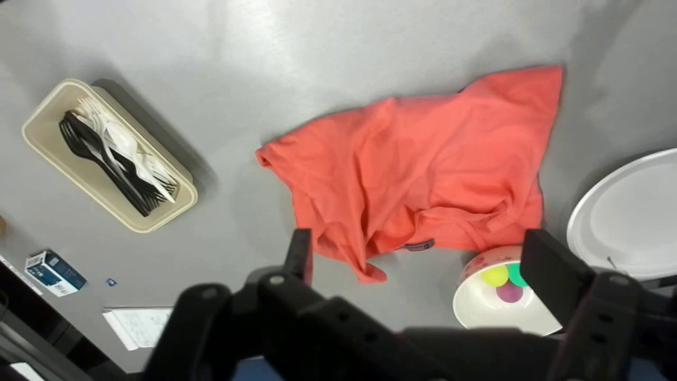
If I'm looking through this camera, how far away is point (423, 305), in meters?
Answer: 0.721 meters
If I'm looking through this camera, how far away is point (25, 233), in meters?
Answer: 0.727 meters
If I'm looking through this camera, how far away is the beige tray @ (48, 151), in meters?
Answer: 0.545 meters
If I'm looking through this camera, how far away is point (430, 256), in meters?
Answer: 0.646 meters
